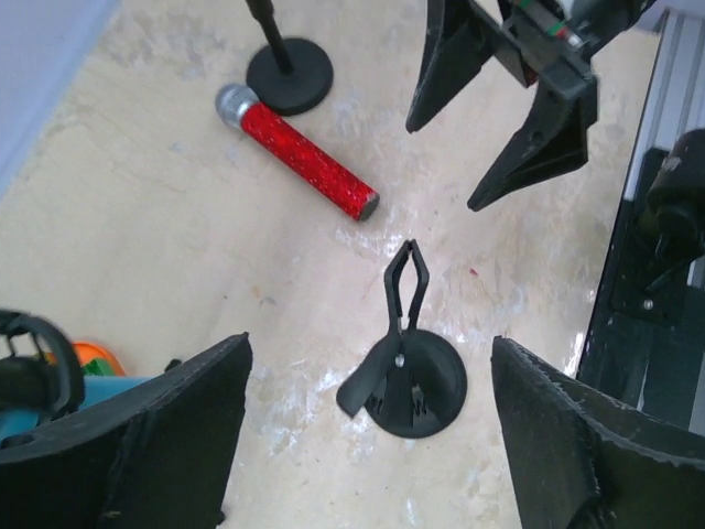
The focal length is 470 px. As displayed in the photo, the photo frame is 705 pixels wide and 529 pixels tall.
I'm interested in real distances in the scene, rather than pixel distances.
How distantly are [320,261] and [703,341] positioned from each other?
0.411m

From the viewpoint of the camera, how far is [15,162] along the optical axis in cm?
62.9

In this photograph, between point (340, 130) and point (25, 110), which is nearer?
point (340, 130)

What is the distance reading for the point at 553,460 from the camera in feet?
0.288

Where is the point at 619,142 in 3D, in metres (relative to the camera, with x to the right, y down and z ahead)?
(0.314, -0.143, 0.528)

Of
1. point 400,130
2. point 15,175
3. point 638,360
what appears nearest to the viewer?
point 638,360

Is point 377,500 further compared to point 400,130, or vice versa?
point 400,130

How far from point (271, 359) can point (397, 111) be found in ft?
1.072

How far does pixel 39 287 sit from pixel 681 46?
2.695 ft

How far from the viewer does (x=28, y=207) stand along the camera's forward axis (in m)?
0.607

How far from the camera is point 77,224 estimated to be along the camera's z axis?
1.941 feet

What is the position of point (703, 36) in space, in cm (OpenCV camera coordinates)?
(43.4, -28.2, 54.5)

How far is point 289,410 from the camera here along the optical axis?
1.629 feet

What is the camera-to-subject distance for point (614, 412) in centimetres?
8.2

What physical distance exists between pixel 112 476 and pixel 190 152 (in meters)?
0.572

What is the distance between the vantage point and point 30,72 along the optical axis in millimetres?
634

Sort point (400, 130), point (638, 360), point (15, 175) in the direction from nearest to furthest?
point (638, 360), point (400, 130), point (15, 175)

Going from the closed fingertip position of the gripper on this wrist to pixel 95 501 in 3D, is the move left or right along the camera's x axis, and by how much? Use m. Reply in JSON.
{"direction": "left", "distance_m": 0.044}

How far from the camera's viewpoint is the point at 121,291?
55.9 cm

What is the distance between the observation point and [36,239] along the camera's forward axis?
593mm

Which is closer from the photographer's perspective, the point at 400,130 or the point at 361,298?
the point at 361,298

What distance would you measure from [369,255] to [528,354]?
41.5 cm

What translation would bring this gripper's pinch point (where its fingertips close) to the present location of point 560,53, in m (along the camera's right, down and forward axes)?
(0.092, -0.126, 0.068)

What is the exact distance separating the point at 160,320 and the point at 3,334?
317 millimetres

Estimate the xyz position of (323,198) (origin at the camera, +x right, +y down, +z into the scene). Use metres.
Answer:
(-0.033, -0.076, 0.557)

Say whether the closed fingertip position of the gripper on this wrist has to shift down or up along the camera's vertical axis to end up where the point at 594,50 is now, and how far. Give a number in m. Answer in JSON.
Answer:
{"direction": "up", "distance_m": 0.142}

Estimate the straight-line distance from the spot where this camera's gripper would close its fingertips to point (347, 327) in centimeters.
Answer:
36.7
